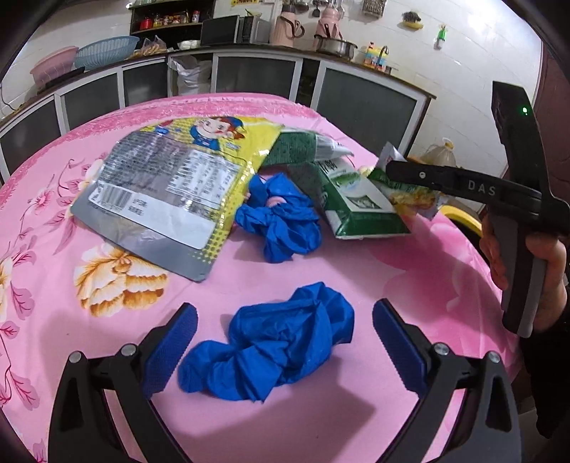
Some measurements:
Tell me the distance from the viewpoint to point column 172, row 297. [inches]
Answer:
Approx. 4.7 in
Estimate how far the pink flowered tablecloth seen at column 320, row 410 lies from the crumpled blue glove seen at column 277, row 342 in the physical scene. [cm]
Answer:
Approx. 4.5 cm
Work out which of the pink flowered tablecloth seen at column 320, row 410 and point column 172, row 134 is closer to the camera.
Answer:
The pink flowered tablecloth seen at column 320, row 410
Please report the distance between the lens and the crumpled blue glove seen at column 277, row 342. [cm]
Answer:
Approx. 9.5 cm
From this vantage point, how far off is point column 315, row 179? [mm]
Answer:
Approx. 200 mm
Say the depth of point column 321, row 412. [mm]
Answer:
Approx. 85 mm
